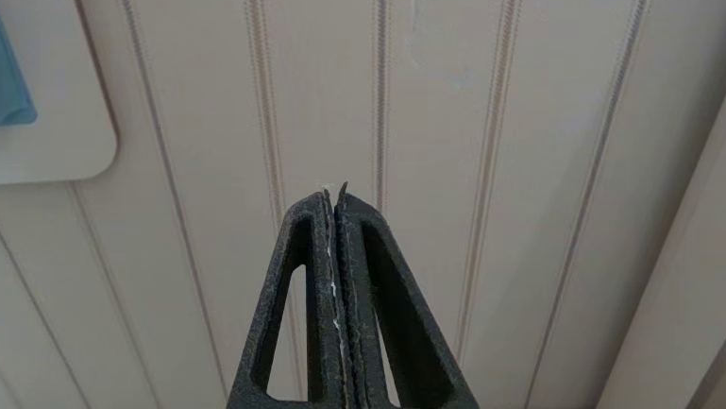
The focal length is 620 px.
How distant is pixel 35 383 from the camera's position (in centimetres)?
93.4

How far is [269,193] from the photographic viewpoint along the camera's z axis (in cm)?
73.7

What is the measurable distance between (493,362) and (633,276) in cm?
23.8

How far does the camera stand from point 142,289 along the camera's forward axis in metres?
0.82

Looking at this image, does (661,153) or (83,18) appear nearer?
(83,18)

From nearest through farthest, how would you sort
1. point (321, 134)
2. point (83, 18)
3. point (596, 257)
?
point (83, 18) < point (321, 134) < point (596, 257)

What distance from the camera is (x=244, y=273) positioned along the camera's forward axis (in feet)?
2.68

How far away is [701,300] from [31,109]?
74.0cm

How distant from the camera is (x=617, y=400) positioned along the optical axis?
0.89m

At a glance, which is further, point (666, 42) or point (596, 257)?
point (596, 257)

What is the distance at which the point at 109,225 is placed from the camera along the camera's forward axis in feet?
2.46

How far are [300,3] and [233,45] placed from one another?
0.08 metres

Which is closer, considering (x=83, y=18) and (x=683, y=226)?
(x=83, y=18)

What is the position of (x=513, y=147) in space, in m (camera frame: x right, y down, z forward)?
(0.165, -0.062, 0.721)

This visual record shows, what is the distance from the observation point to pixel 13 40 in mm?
575

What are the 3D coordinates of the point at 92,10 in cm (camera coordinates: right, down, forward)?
(-26.8, -19.2, 58.3)

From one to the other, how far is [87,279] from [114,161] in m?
0.21

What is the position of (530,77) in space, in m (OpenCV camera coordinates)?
(0.169, -0.130, 0.669)

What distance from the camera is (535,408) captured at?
3.409ft

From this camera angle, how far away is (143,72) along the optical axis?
0.63 meters

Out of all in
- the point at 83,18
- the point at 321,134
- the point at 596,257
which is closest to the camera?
the point at 83,18

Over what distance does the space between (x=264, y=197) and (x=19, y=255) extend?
350 mm

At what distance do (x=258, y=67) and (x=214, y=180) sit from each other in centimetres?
15.6
